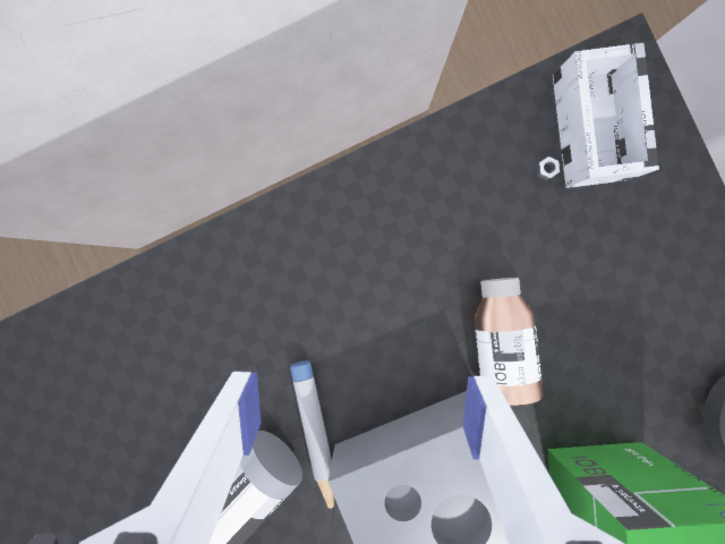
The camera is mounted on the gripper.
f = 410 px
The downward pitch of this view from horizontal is 89°.
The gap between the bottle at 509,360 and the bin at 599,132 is 9.3 cm.
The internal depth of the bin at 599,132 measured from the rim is 3.2 cm.
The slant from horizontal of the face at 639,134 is 88°.
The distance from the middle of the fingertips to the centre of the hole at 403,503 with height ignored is 13.4 cm.
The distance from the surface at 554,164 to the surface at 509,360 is 17.3 cm.
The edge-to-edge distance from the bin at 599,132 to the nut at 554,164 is 0.8 cm.
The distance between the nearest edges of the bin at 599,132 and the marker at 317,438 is 27.0 cm.
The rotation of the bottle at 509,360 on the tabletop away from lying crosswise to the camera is 84°.
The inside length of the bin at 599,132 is 8.4 cm.
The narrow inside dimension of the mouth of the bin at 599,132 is 3.8 cm.
